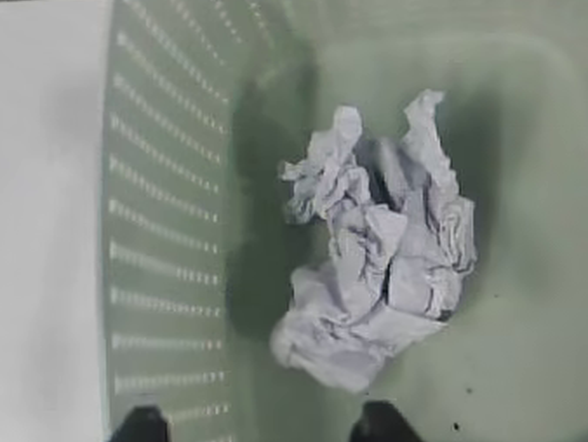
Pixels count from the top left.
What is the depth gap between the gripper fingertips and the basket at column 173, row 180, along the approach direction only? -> Approximately 5.6 in.
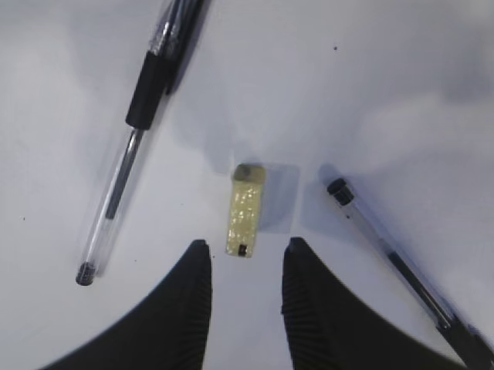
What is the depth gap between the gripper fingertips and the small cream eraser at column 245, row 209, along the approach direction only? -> Approximately 1.0 in.
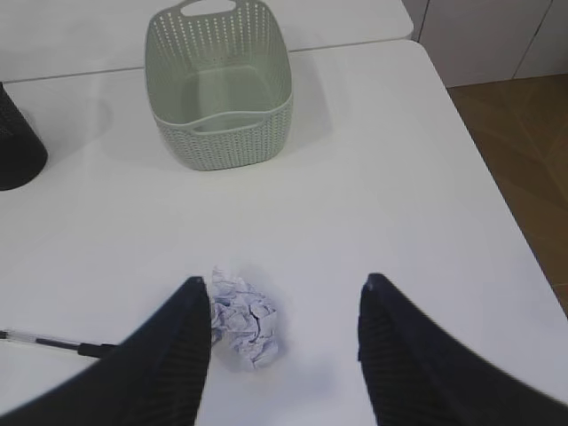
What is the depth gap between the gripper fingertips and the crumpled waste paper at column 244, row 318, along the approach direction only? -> Approximately 7.5 in.
